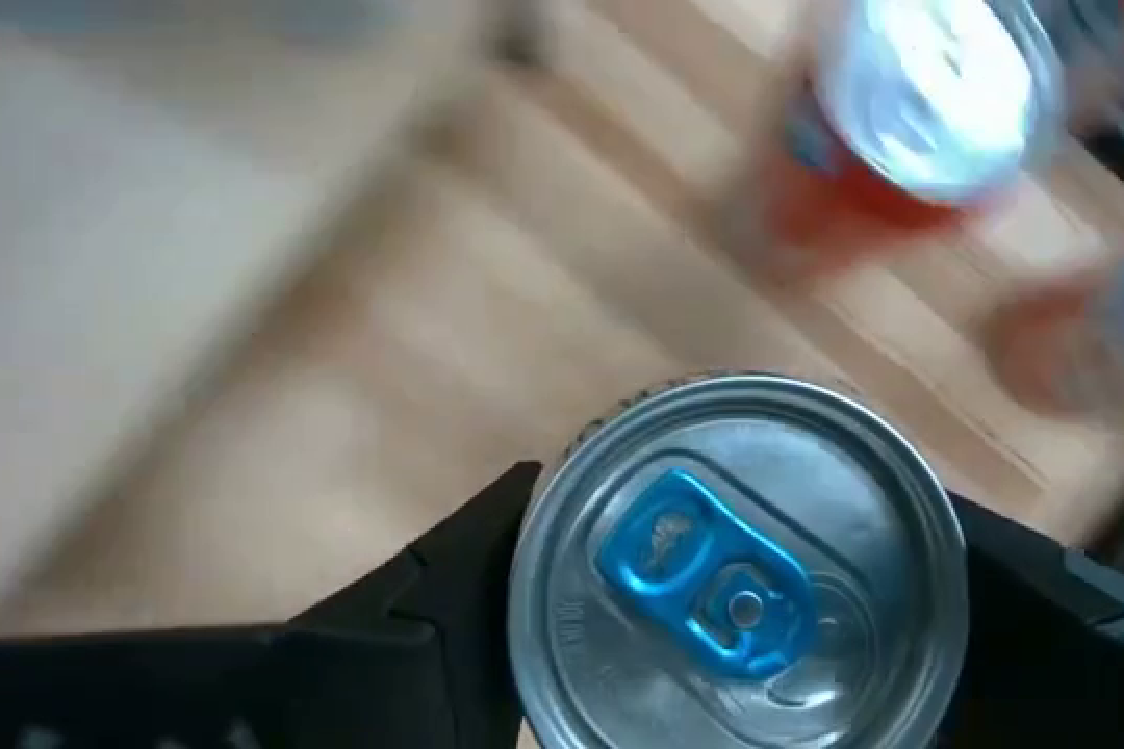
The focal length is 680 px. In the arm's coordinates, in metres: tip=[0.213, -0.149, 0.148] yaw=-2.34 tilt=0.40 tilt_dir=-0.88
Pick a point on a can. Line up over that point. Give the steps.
Can: pixel (737, 585)
Spot straight below the gripper: (729, 488)
Offset right in the image ≈ -0.004 m
Offset up in the image ≈ -0.006 m
Image right, in the arm's axes = (cos(yaw), sin(yaw)) = (cos(-2.34), sin(-2.34)) = (-0.696, -0.718)
Image up, in the arm's axes = (-sin(yaw), cos(yaw)) = (0.718, -0.696)
Move = offset right × image right + offset up × image up = -0.004 × (-0.696, -0.718) + (-0.006) × (0.718, -0.696) = (-0.002, 0.007) m
Goal = tip + move = (0.213, -0.149) + (-0.002, 0.007) = (0.211, -0.142) m
Distance to move = √((-0.002)² + 0.007²) = 0.007 m
Lined up already (within 0.02 m)? 0.007 < 0.02, so yes
